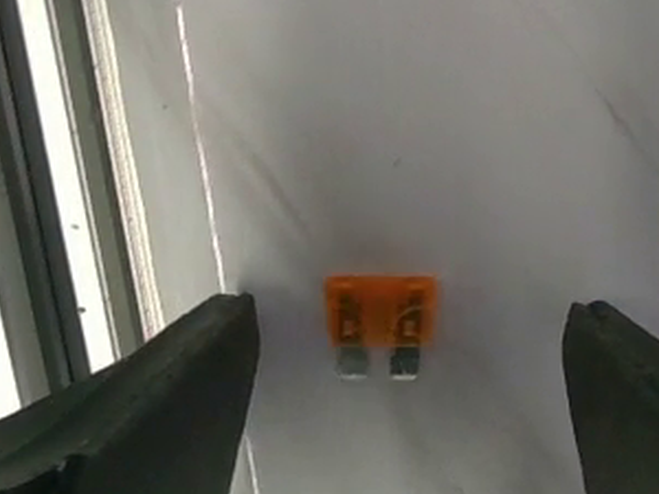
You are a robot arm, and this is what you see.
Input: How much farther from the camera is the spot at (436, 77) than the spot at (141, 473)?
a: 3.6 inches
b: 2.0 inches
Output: b
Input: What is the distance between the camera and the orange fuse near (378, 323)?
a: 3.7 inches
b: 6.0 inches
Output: b
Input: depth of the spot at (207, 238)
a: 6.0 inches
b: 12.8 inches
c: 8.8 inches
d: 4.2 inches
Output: a
